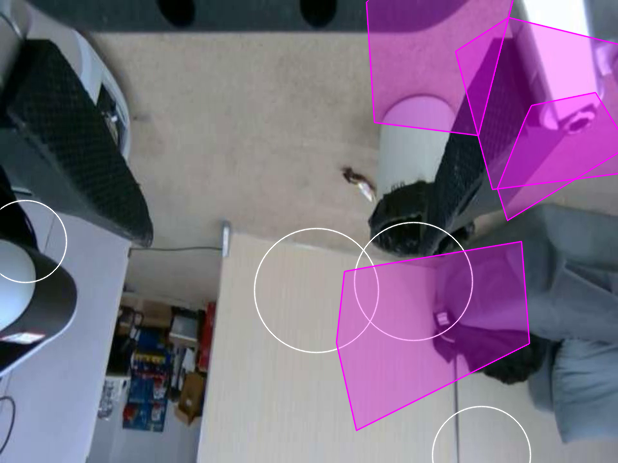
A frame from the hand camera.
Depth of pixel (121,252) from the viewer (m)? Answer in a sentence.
I'd say 1.53 m.
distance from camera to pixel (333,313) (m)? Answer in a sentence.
It's 1.72 m away.
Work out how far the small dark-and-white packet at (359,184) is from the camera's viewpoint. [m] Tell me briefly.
Depth: 1.13 m.
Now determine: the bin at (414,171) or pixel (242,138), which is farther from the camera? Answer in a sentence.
Pixel (242,138) is further.
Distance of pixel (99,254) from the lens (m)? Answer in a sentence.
It's about 1.51 m away.
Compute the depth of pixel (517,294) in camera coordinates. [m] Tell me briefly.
Approximately 1.14 m.
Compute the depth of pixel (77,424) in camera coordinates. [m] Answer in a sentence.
Pixel (77,424) sits about 1.34 m away.
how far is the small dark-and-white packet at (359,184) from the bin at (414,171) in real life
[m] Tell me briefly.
Around 0.42 m.
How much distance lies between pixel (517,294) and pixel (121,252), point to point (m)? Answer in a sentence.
I get 1.72 m.
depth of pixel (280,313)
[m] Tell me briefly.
Somewhere near 1.68 m.
